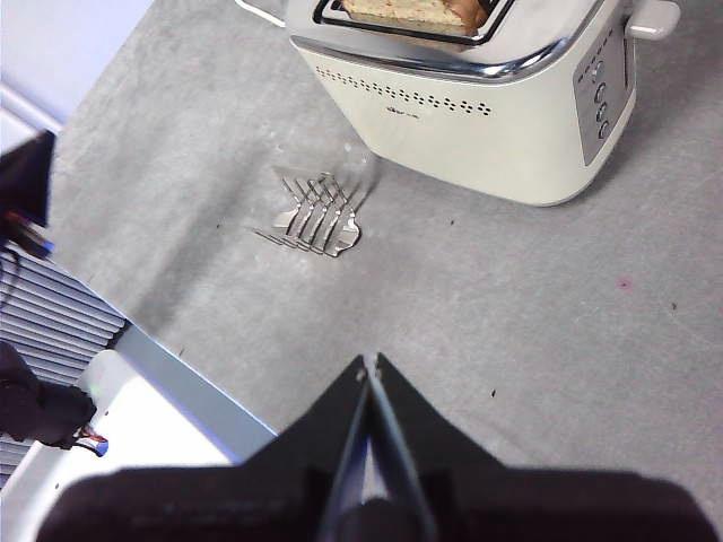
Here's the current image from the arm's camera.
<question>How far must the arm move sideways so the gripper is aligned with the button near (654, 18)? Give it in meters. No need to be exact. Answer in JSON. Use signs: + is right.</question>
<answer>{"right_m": 0.18}</answer>
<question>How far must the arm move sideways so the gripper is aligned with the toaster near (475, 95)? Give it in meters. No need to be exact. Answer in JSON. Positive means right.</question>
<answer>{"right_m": 0.07}</answer>
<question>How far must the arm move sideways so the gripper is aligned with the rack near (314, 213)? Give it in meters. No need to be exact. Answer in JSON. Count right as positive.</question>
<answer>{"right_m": -0.06}</answer>
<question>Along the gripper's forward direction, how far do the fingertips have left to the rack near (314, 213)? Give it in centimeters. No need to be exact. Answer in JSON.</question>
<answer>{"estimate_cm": 43}</answer>
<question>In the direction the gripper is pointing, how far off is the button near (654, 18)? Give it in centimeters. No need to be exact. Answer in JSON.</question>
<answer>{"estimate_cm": 25}</answer>
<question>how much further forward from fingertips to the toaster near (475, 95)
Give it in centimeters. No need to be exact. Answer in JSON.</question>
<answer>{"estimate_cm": 24}</answer>
